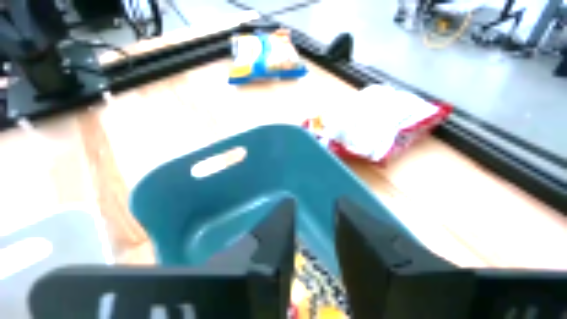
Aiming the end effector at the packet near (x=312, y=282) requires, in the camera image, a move down.
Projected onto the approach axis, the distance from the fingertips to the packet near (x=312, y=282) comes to 5.6 centimeters.
